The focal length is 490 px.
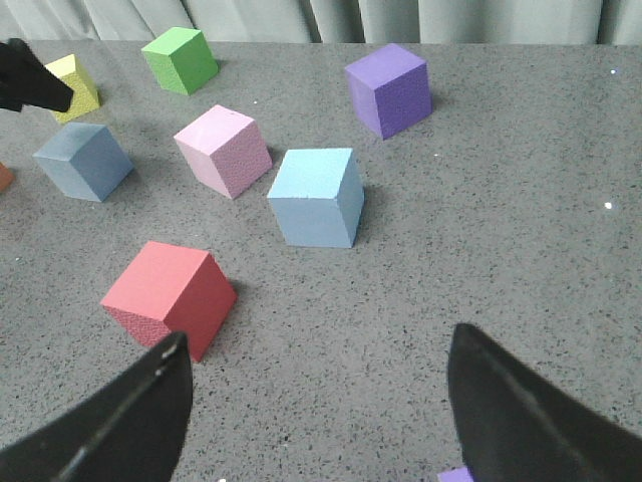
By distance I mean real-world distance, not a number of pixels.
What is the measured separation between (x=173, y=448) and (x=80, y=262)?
0.441 m

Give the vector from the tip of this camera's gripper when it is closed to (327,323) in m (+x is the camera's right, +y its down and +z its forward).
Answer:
(0.004, 0.039, 0.255)

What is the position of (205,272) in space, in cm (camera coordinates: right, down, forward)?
(-8.4, 3.2, 36.7)

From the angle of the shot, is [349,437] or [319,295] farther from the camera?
[319,295]

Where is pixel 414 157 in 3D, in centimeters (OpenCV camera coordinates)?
(9.3, -6.9, 47.4)

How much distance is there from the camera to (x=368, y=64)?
492 millimetres

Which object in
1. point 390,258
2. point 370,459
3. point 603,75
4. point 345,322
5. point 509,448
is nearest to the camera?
point 509,448

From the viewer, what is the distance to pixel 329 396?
334 millimetres

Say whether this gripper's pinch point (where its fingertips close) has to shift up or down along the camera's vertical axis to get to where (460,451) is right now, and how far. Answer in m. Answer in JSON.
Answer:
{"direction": "down", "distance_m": 0.098}

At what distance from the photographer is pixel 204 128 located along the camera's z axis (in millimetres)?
488

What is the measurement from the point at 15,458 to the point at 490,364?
7.8cm

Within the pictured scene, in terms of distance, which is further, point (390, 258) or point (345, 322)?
point (390, 258)

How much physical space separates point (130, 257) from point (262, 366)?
7.67 inches

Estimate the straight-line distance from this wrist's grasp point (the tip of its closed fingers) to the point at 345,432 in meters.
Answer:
0.221

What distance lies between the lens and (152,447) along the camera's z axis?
89mm

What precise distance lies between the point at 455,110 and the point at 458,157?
0.072 meters

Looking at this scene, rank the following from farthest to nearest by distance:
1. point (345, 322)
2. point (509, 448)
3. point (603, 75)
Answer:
point (603, 75) > point (345, 322) > point (509, 448)

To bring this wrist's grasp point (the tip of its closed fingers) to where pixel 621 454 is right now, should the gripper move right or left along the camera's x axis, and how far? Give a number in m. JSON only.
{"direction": "right", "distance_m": 0.037}

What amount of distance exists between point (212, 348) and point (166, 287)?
6.3cm

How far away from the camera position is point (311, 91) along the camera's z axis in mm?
599

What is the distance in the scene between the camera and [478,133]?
1.561 ft

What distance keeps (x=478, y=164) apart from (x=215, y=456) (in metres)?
0.321

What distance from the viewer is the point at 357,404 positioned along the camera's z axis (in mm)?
325

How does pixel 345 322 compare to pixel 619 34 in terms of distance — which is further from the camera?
pixel 619 34

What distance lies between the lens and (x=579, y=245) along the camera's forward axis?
365 mm

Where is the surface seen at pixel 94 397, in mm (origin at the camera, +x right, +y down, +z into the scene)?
(-38, 28, 84)

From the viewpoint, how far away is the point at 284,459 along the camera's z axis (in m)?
0.312
